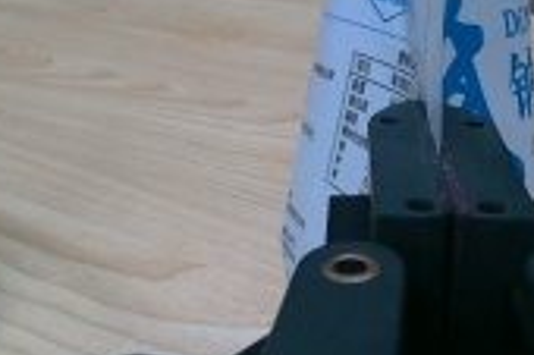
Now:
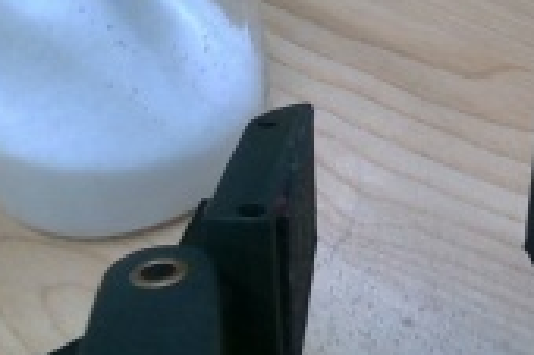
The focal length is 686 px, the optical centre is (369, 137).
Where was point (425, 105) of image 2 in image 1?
[109, 311]
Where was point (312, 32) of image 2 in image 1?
[36, 259]
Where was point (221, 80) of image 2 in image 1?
out of view
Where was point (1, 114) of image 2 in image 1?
out of view
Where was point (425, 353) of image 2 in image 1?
out of view
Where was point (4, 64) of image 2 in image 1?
out of view
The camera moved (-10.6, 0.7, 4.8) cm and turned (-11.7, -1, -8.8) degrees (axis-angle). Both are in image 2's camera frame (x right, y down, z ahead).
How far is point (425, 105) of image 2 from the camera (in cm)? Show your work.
In image 1: (109, 311)
Lens distortion: small
With the camera's turn undone = (109, 311) rotated by (11.7, 1, 8.8) degrees = (116, 128)
Parallax in x = 116 − 425 = -309 px
Pixels from centre = 116 − 369 = -253 px
Depth = (focal length × move right − pixels from centre × move ahead) / parallax = (686 × (-10.6) − (-253) × 4.8) / (-309) = (-7271.6 − (-1214.4)) / (-309) = -6057.2 / (-309) = 19.6 cm
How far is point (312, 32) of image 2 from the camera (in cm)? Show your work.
In image 1: (36, 259)
Lens distortion: small
With the camera's turn undone = (36, 259) rotated by (11.7, 1, 8.8) degrees = (49, 67)
Parallax in x = 49 − 312 = -263 px
Pixels from centre = 49 − 369 = -320 px
Depth = (focal length × move right − pixels from centre × move ahead) / parallax = (686 × (-10.6) − (-320) × 4.8) / (-263) = (-7271.6 − (-1536)) / (-263) = -5735.6 / (-263) = 21.8 cm
